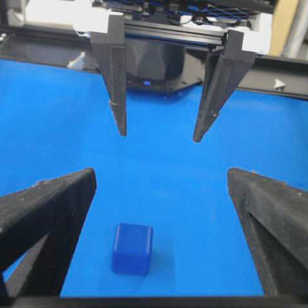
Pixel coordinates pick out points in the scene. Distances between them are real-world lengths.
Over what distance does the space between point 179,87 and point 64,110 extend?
0.684 ft

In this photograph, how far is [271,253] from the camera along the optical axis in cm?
12.7

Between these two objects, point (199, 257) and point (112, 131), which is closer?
point (199, 257)

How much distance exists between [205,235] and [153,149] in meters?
0.17

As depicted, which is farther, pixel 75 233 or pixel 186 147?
pixel 186 147

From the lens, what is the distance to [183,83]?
30.01 inches

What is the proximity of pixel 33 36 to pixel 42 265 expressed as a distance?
2.704 feet

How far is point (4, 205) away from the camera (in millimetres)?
106

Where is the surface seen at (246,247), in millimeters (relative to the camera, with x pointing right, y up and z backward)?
(112, -113, -500)

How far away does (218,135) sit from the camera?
675mm

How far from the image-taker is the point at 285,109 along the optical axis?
760 mm

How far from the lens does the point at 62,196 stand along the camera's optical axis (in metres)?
0.12

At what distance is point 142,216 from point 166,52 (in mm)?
339

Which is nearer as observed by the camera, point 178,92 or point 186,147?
point 186,147

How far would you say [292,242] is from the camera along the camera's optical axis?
0.329ft

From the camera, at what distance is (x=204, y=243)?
0.50 metres

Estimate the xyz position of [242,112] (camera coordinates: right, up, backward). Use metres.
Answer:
(0.157, 0.075, -0.738)
